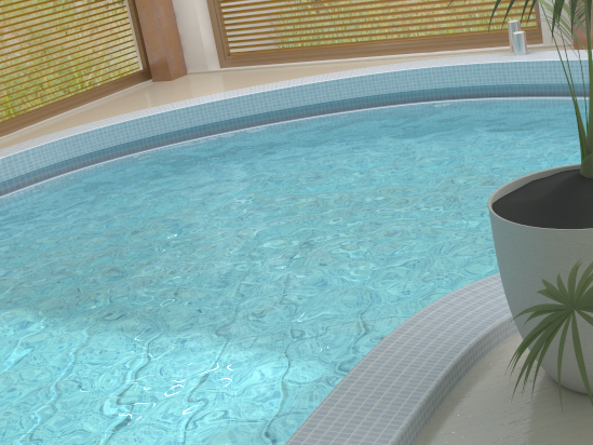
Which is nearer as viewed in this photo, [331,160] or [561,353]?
[561,353]

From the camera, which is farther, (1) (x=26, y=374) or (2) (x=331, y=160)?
(2) (x=331, y=160)

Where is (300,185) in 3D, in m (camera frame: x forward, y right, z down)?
(7.03, 0.03, -0.28)

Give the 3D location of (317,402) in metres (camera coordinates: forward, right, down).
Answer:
(4.04, 0.08, 0.74)

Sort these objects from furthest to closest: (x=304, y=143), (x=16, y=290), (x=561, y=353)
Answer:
(x=304, y=143)
(x=16, y=290)
(x=561, y=353)

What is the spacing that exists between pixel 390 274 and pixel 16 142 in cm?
528

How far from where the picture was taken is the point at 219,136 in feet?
29.6

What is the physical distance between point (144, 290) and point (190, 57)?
6.04 meters

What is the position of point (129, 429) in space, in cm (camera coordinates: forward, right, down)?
(410, -71, 87)

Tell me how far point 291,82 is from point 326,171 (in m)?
2.12

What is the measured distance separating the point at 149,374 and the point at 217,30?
7179 mm

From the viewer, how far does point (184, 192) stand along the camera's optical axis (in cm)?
740

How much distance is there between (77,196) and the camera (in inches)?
310

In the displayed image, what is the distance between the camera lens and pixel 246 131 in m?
9.02

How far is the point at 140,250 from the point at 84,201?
159 cm

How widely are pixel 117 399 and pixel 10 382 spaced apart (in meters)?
0.69

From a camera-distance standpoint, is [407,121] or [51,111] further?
[51,111]

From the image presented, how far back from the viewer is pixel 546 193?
3.24 meters

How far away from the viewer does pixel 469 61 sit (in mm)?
8553

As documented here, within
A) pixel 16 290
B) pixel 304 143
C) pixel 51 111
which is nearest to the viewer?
pixel 16 290

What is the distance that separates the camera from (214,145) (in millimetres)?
8720

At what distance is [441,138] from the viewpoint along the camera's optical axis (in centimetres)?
754

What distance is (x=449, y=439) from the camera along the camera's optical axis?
3.15 m
